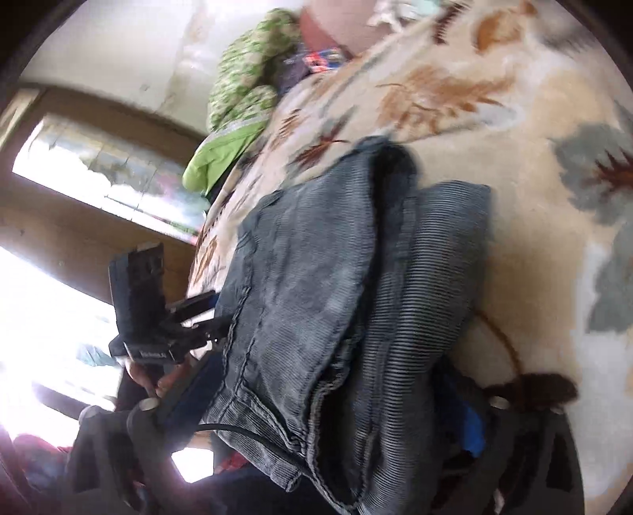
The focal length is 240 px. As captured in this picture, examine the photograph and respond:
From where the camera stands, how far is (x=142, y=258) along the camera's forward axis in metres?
0.200

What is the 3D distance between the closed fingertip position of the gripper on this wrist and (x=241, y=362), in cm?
5.4

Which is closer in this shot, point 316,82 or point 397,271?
point 397,271

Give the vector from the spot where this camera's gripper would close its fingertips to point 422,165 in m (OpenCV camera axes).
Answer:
(0.066, -0.111, 0.008)

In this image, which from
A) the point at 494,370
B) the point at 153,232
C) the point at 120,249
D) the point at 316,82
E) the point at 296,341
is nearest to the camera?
the point at 494,370

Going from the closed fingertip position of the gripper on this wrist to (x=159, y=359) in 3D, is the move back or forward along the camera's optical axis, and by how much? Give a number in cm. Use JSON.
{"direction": "forward", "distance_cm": 3.8}

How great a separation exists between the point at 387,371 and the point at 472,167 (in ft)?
0.378

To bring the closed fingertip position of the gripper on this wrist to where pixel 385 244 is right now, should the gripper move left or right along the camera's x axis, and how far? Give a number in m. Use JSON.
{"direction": "right", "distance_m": 0.025}

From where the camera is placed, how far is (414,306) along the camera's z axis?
7.8 cm

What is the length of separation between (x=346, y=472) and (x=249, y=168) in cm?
68.1

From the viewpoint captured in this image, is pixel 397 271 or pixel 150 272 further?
pixel 150 272

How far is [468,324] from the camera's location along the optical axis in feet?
0.282

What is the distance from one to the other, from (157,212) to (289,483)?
123.4 cm

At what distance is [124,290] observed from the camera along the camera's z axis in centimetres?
17.1

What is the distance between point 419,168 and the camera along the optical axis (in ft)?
0.455

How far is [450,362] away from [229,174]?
74.9 cm

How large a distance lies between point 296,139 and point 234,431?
425 millimetres

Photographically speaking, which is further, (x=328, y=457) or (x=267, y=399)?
(x=267, y=399)

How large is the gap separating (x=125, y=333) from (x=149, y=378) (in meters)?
0.051

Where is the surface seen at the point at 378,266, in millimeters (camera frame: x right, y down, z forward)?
(22, -5, 94)

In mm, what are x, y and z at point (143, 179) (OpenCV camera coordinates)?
(-875, -493, 893)

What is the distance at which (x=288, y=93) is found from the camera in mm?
529

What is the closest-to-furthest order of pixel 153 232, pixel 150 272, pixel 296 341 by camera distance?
1. pixel 296 341
2. pixel 150 272
3. pixel 153 232

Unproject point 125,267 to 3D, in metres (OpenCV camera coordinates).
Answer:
(-0.179, -0.011, 0.170)

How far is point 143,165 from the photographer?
34.71 inches

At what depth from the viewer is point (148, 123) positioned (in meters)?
0.856

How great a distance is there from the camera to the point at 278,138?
467mm
